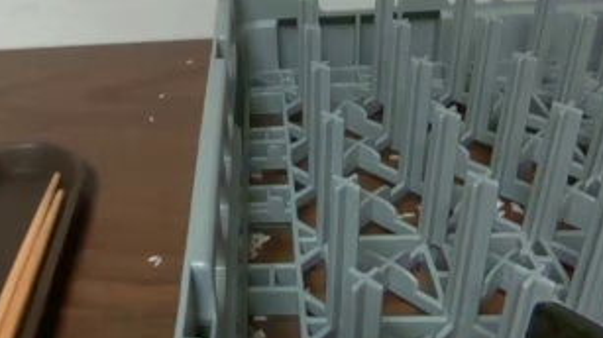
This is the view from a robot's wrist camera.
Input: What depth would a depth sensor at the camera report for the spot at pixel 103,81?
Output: Close to 52.7 centimetres.
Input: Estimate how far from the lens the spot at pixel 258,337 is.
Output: 29.6 centimetres from the camera.
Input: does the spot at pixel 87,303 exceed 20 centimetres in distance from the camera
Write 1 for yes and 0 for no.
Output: 1
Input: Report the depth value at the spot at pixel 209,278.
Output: I'd say 19.8 centimetres.
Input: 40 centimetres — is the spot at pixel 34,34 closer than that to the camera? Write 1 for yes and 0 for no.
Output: 0
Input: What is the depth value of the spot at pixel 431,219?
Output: That's 33.1 centimetres.
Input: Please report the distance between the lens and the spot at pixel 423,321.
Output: That's 29.0 centimetres.
